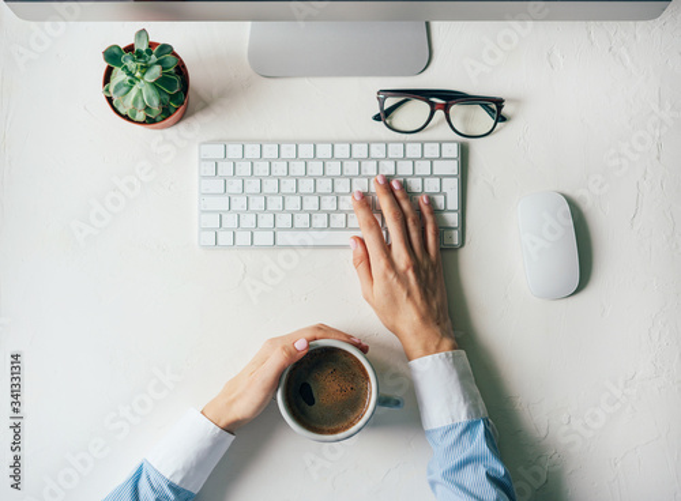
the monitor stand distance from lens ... 76.9 centimeters.
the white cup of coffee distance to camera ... 71.4 centimeters.
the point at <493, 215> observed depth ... 77.7 centimeters.
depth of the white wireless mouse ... 76.1 centimeters.
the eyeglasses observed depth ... 77.1 centimeters.
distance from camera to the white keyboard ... 76.8 centimeters.
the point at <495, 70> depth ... 78.6 centimeters.
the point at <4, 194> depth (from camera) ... 78.0 centimeters.
